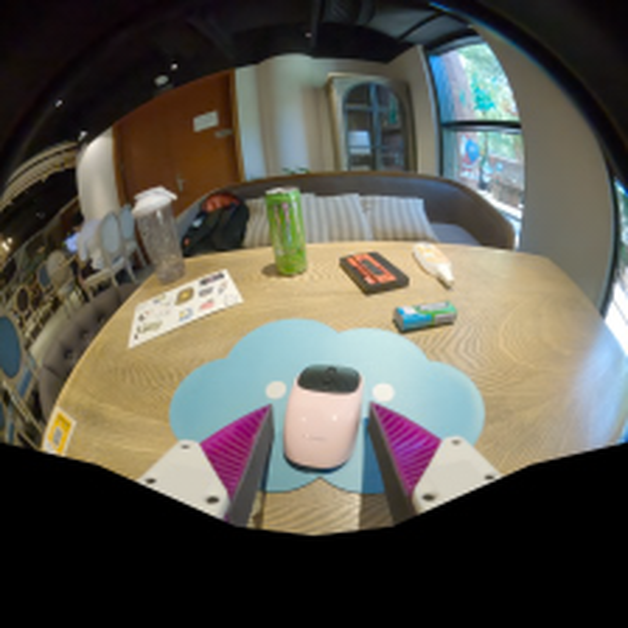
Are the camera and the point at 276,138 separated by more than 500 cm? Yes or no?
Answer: No.
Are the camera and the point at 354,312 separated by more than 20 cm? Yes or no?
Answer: Yes.
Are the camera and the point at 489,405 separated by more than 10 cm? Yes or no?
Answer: Yes.
